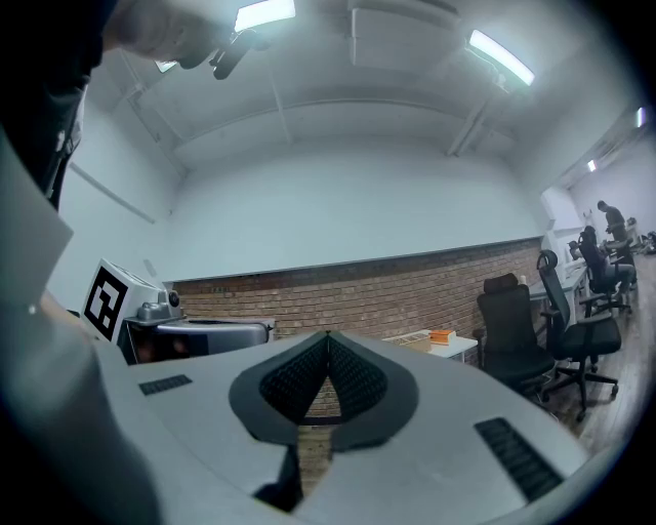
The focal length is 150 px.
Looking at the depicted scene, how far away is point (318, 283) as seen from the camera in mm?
1337

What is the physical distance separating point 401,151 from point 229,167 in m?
2.190

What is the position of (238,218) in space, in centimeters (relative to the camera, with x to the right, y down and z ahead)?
(-90.8, -40.2, 141.0)

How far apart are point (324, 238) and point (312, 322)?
28.27 inches

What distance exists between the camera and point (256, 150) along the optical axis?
1.691m

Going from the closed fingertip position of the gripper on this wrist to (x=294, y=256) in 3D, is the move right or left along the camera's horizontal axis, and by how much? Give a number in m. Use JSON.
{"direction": "left", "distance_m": 0.275}

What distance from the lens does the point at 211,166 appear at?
1.687m

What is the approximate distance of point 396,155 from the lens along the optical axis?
1.568 m

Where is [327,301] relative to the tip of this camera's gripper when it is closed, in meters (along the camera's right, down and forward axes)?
(-0.003, 0.313, 1.183)

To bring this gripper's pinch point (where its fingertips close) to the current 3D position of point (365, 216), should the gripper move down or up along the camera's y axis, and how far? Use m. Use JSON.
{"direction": "up", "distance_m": 0.429}

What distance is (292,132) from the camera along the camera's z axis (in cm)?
162.8

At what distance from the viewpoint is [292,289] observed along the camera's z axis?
4.372 feet

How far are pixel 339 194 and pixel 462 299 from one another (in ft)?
5.213

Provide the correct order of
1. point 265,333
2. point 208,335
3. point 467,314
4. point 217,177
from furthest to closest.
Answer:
1. point 217,177
2. point 467,314
3. point 265,333
4. point 208,335

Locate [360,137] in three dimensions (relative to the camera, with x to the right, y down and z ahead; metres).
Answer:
(0.404, -1.547, 1.672)

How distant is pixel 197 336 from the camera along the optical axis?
0.100 meters

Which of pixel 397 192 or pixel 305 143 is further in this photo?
pixel 305 143

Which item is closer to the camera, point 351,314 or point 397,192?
point 351,314

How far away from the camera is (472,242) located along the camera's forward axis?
1229 millimetres

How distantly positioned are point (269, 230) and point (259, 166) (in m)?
0.910

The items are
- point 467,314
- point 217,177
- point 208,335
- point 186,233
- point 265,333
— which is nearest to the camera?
point 208,335

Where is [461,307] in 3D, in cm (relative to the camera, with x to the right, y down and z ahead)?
(128.3, 46.5, 119.3)

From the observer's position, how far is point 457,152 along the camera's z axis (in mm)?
1532

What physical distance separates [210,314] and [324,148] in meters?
2.222

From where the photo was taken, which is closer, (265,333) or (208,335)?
(208,335)

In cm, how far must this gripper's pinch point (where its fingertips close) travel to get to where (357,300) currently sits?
123.7

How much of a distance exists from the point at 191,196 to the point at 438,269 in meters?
3.016
